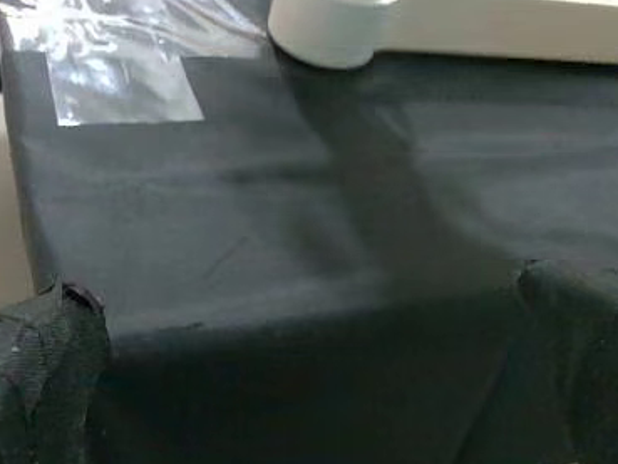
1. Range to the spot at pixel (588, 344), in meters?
0.089m
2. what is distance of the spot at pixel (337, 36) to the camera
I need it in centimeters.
24.8cm
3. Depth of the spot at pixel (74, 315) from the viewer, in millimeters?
90mm
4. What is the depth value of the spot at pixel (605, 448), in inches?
3.3in
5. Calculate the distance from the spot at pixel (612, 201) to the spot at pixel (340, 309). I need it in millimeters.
109mm
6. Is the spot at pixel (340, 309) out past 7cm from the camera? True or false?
True
